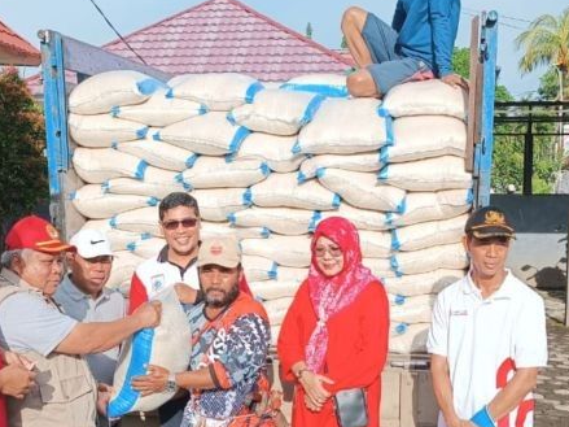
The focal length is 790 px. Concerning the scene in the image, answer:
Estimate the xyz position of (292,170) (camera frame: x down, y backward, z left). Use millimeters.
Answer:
(-199, -3724, -34)

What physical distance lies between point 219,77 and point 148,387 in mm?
1791

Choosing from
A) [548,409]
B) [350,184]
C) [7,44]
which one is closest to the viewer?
[350,184]

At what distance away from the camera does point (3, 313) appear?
2.51 m

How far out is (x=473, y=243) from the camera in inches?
116

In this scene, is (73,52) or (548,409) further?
(548,409)

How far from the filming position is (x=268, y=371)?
336 centimetres

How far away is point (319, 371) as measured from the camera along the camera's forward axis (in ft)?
9.90

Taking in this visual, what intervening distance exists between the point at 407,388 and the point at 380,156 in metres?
1.02

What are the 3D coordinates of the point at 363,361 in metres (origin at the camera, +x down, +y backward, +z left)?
(0.56, -2.95, -0.30)

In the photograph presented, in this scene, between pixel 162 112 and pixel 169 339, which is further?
pixel 162 112

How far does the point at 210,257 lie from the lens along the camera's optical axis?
285 centimetres

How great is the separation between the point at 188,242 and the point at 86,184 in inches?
39.7

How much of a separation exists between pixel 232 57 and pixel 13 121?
5.08 m

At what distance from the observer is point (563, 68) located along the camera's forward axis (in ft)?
93.4

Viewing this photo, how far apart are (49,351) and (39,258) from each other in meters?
0.31

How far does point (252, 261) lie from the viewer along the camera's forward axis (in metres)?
3.64

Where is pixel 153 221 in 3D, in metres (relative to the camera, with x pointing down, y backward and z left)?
(0.04, -3.74, 0.63)

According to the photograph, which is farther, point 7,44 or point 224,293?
point 7,44

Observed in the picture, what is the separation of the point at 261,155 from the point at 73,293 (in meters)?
1.11

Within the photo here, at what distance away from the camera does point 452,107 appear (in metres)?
3.57

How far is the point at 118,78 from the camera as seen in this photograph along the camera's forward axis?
384 centimetres

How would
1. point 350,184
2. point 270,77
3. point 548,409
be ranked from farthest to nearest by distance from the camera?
point 270,77
point 548,409
point 350,184
